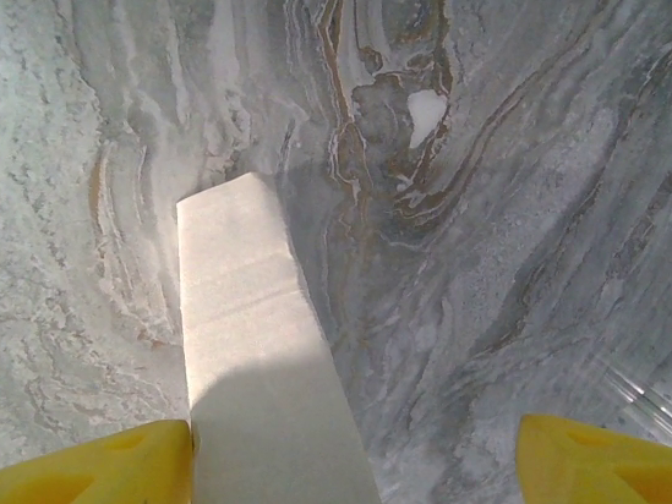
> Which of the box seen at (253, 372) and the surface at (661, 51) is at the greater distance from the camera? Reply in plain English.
The farther one is the surface at (661, 51).
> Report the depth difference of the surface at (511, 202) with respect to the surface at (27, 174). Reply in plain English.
The surface at (511, 202) is farther by 0.115 m.
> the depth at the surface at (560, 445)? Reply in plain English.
Around 0.074 m.
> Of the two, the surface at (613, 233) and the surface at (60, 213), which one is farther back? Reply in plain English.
The surface at (613, 233) is deeper.
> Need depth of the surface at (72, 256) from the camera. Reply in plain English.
It's roughly 0.138 m from the lens.
